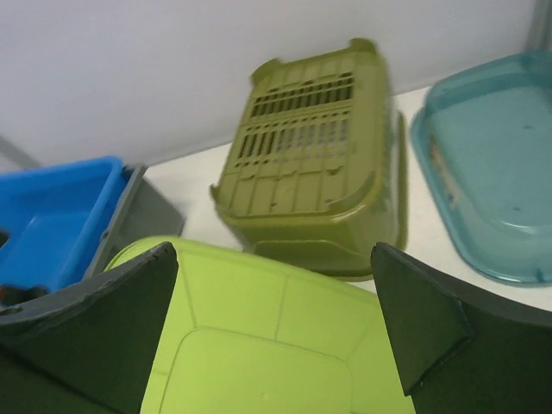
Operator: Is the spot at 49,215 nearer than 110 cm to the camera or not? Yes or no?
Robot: yes
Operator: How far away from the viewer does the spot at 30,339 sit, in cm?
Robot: 6.1 cm
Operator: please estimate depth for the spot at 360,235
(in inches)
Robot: 16.6 in
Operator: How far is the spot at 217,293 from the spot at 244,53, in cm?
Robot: 48.3 cm
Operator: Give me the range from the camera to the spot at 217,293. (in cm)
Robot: 32.4 cm
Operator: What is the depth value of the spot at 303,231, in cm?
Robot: 42.4 cm
